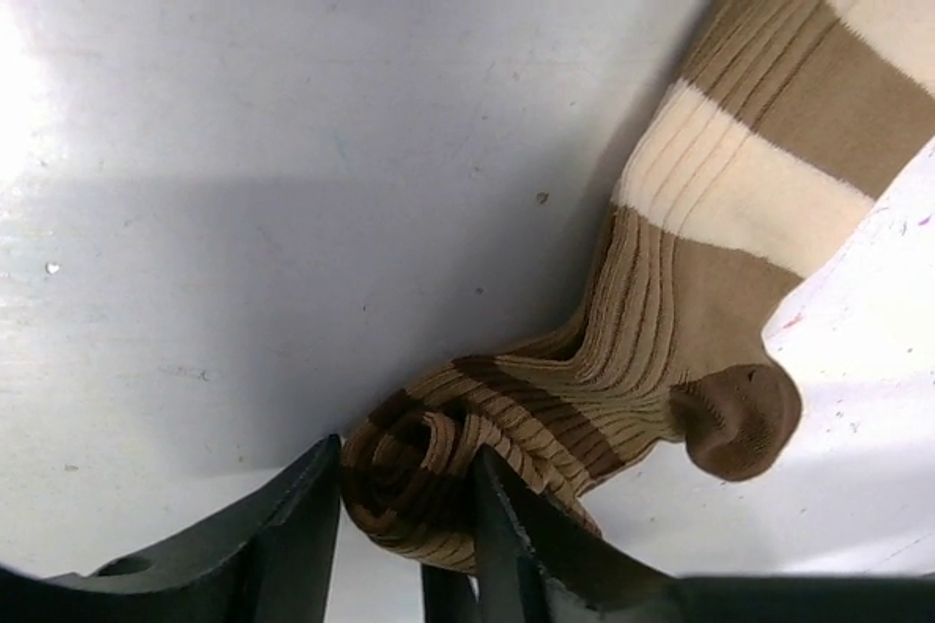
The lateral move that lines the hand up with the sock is 3.1 in right.
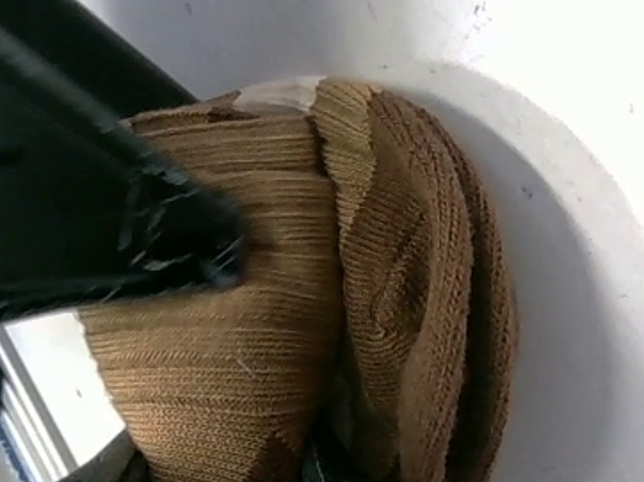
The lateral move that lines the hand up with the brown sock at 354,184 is 0.8 in right.
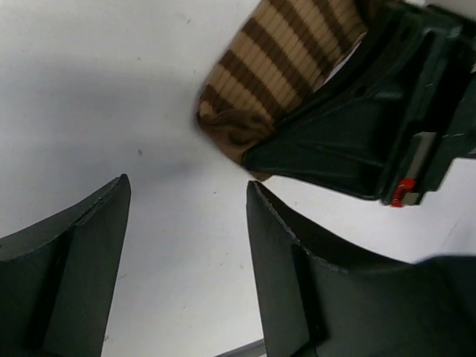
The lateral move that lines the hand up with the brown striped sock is 2.9 in right.
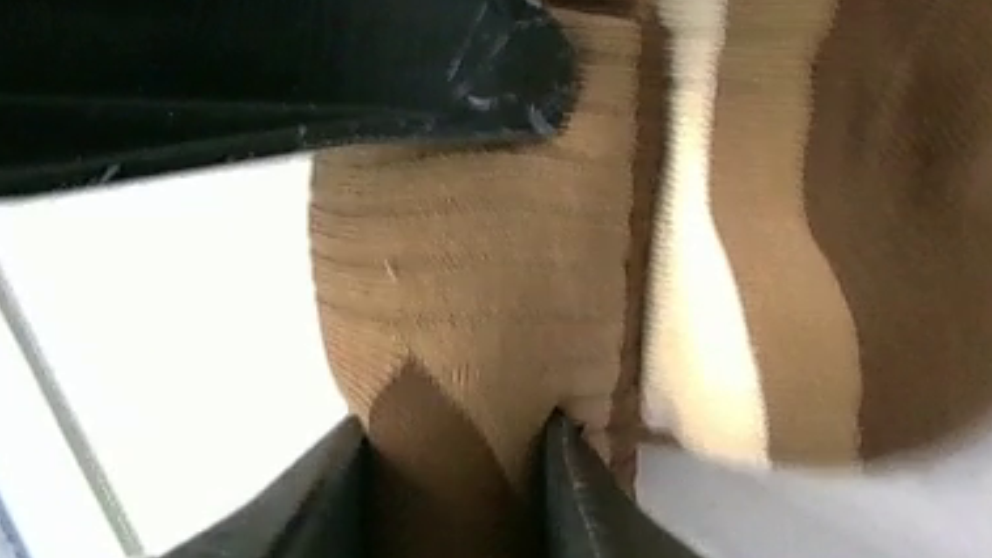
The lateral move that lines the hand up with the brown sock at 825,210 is 1.8 in right.
